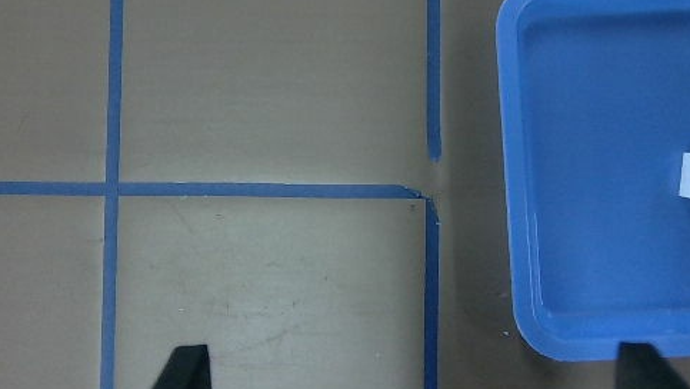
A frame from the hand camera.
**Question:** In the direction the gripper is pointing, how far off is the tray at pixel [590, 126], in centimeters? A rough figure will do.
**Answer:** Something like 33 cm.

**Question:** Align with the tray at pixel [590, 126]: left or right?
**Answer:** Looks like right.

